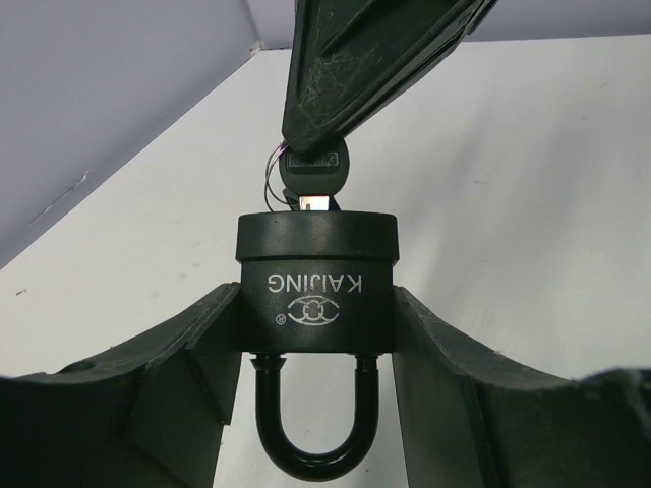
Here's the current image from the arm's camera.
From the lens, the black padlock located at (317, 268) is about 13 cm away.
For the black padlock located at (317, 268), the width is 5 cm.
